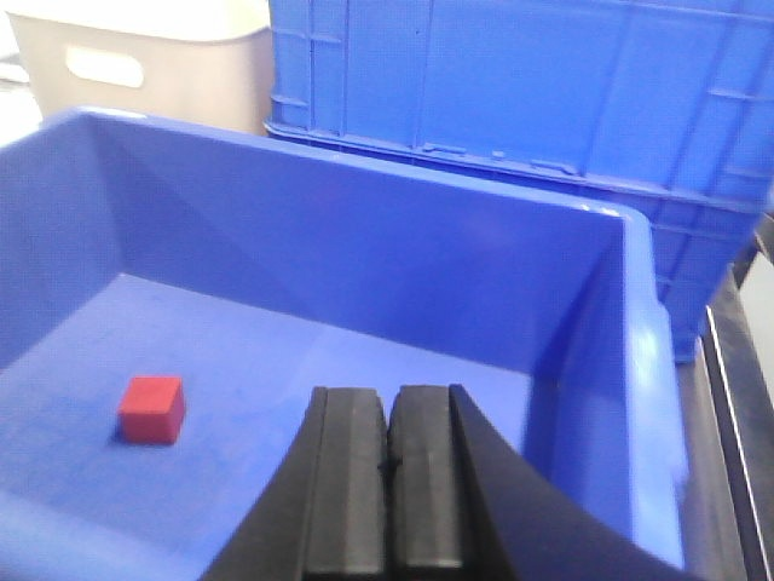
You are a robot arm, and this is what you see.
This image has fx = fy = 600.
> camera to the red cube at x=151, y=410 distance pls
[centimeters]
41.9
> width of the red cube at x=151, y=410 in centimeters?
4.5
